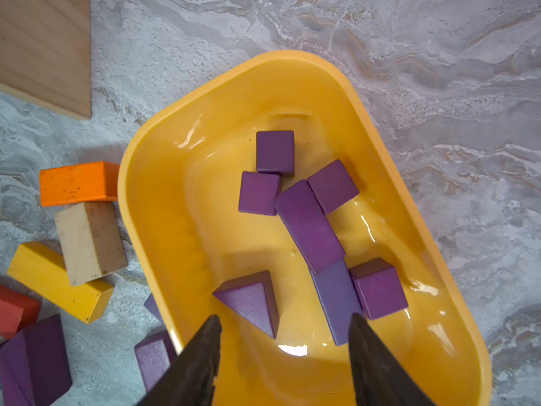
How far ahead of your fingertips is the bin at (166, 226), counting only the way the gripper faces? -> 3.3 inches.
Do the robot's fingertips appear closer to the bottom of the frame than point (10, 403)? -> No.
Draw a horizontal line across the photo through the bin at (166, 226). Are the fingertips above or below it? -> Below.
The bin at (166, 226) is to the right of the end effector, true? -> No.
